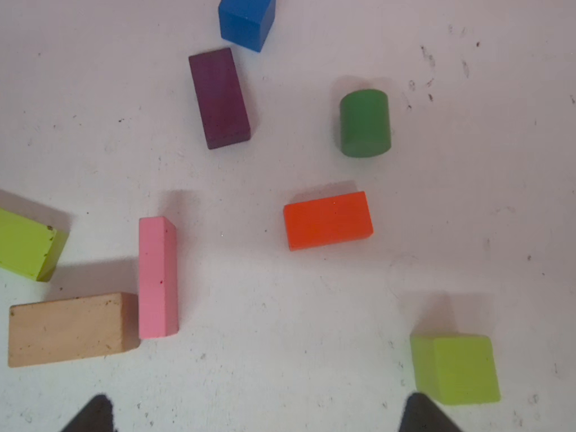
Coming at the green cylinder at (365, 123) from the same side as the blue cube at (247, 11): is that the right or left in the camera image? Left.
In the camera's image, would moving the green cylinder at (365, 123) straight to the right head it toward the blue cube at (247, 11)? No.
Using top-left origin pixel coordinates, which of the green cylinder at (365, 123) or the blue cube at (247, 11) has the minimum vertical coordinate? The blue cube.
